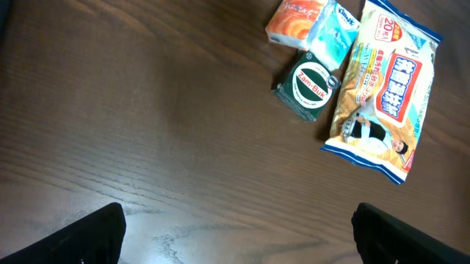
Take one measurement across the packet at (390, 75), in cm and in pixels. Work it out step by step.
True span ≈ 21.7 cm
Endpoints: (363, 166), (408, 17)
Span in the image = √((408 − 363)² + (166 − 17)²) = 156 px
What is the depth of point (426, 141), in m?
0.371
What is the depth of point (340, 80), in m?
0.325
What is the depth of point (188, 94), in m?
0.271
